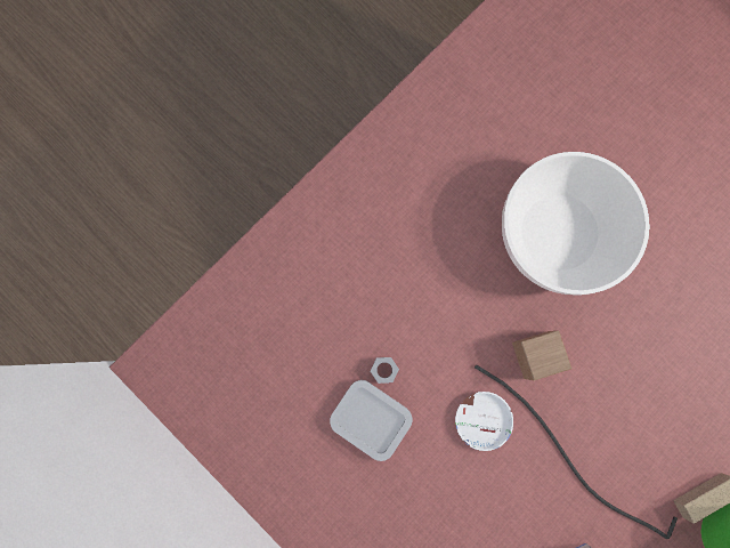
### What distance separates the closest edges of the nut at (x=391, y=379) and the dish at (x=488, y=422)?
90 mm

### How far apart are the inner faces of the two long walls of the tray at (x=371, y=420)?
57 mm

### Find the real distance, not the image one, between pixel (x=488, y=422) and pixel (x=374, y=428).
148 mm

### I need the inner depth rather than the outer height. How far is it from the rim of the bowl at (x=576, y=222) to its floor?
66 mm

